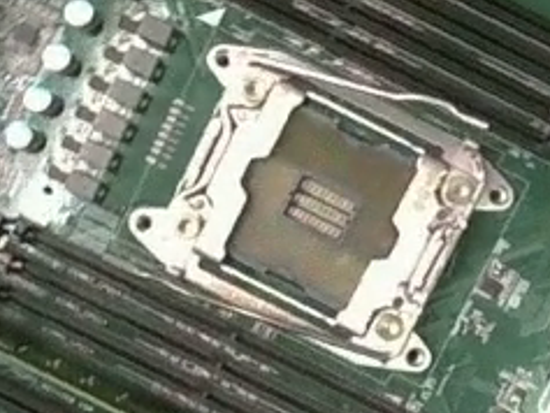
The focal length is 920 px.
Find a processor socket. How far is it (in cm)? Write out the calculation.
Pixel: (319, 212)
Opposite edges: (199, 143), (446, 261)
Apparent span = sqrt((446 - 199)^2 + (261 - 143)^2) = 274 px
Actual span: about 8.4 cm
Distance = focal length * actual span / apparent span = 920 * 8.4 / 274 = 28.2 cm
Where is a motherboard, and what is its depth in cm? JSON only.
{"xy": [235, 258], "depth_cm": 28.4}
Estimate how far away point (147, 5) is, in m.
0.28
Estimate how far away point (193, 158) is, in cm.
28.3
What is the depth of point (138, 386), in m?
0.29
